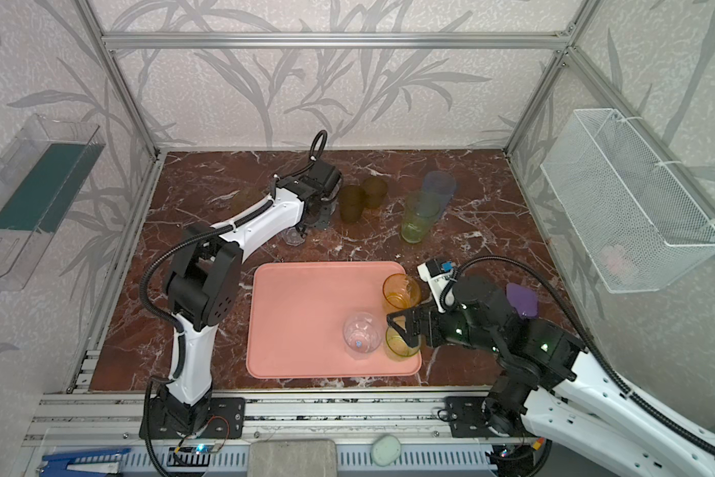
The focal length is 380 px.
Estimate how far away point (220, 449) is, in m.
0.715
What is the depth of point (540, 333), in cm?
53.6
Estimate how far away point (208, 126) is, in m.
1.217
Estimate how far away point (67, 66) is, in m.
0.869
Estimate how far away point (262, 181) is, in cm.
116.8
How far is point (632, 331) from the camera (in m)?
0.809
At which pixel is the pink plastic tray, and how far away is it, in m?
(295, 330), 0.856 m
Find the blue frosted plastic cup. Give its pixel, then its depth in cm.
(438, 188), 100.7 cm
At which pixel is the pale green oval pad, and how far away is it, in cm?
(386, 450), 69.8 cm
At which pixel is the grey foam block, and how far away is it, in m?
(272, 463), 0.679 m
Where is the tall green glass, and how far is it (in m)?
(419, 212), 0.940 m
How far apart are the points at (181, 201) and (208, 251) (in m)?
0.596
